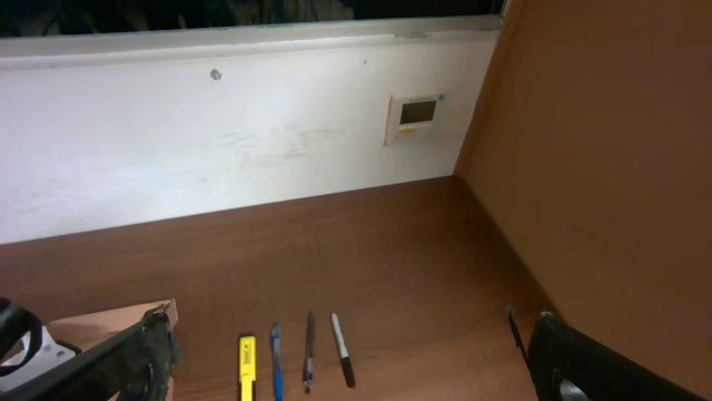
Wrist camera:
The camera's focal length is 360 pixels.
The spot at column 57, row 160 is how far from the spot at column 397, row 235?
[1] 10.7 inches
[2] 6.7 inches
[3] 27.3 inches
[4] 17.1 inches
3
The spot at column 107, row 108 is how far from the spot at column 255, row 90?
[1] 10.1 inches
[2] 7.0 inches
1
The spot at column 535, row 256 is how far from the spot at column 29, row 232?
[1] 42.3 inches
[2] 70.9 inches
1
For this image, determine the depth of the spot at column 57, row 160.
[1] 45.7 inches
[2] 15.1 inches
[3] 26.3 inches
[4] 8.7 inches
3
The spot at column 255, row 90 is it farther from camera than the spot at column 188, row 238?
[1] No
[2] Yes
1
